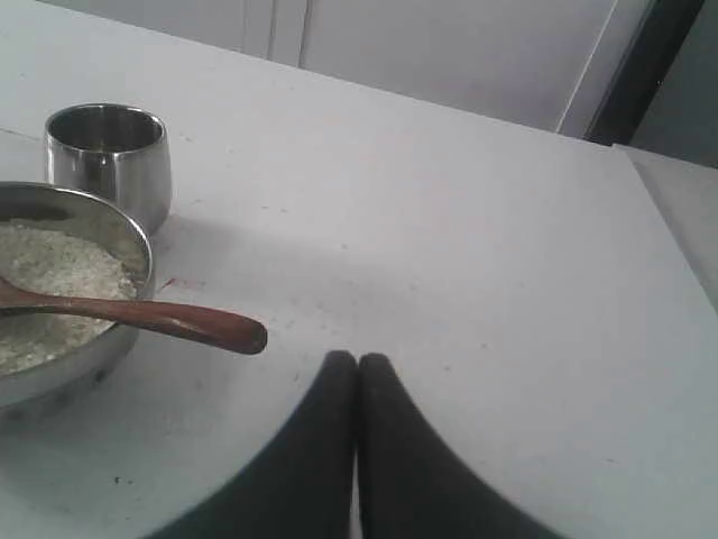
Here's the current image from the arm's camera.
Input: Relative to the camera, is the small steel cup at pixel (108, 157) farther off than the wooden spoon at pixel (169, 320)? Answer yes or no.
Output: Yes.
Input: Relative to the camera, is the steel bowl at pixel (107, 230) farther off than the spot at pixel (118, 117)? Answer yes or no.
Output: No.
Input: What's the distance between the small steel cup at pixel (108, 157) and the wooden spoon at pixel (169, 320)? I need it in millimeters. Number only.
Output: 150
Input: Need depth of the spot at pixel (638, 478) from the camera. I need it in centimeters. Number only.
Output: 31.8
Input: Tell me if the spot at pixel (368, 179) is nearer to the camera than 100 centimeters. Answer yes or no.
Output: Yes.
